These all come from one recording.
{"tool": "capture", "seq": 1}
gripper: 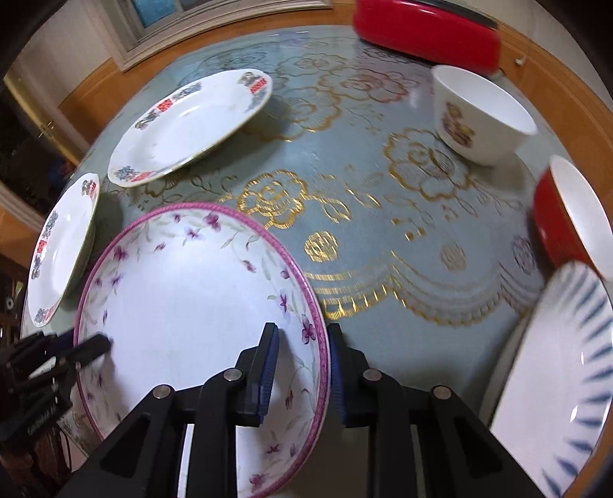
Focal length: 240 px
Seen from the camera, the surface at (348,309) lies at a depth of 14.9 cm.
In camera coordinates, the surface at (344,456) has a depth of 11.4 cm.
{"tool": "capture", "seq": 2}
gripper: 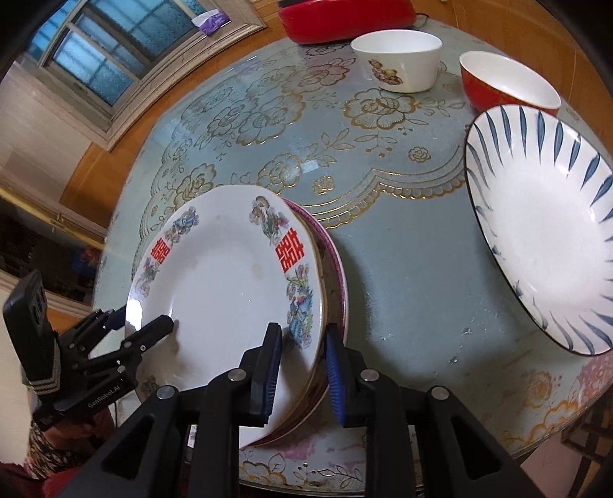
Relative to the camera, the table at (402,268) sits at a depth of 15.3 cm.
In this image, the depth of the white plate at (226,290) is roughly 17.1 cm.
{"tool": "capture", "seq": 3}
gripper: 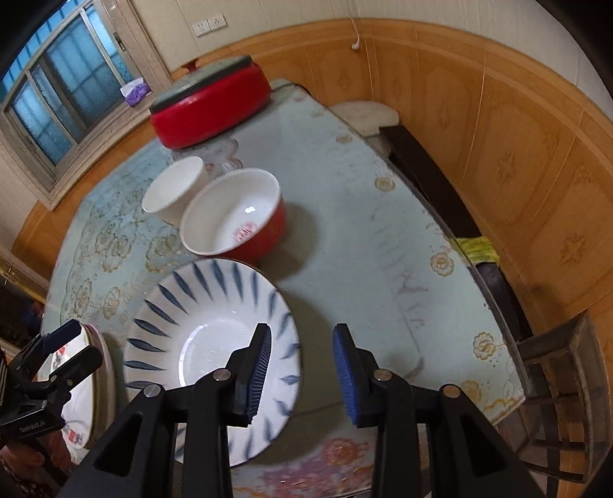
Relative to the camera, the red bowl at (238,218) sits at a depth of 27.8 cm.
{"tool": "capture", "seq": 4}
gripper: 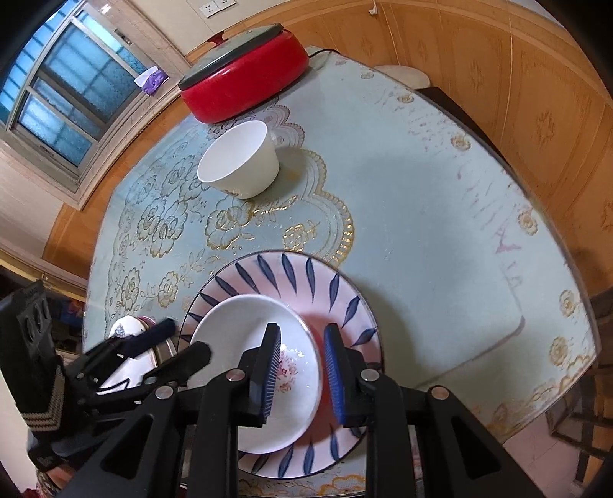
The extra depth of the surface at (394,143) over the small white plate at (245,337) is 7.7 cm.
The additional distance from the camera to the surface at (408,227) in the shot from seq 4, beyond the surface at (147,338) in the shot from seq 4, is 4.0 cm.
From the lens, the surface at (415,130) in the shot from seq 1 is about 20.6 cm away.
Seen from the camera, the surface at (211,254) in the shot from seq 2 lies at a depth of 18.5 cm.
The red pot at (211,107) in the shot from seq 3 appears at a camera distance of 38.4 cm.
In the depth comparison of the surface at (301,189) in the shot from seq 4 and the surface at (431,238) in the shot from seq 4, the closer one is the surface at (431,238) in the shot from seq 4.
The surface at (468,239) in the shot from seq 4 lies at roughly 17.6 cm from the camera.
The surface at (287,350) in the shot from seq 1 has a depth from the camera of 13.1 cm.
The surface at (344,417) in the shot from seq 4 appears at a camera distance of 6.4 cm.
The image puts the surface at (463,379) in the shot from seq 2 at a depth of 11.1 cm.
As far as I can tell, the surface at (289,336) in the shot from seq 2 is 11.9 cm from the camera.
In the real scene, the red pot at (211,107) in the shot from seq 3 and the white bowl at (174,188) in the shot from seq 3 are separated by 21.5 cm, point to point.
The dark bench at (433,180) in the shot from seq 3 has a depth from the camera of 66.8 cm.
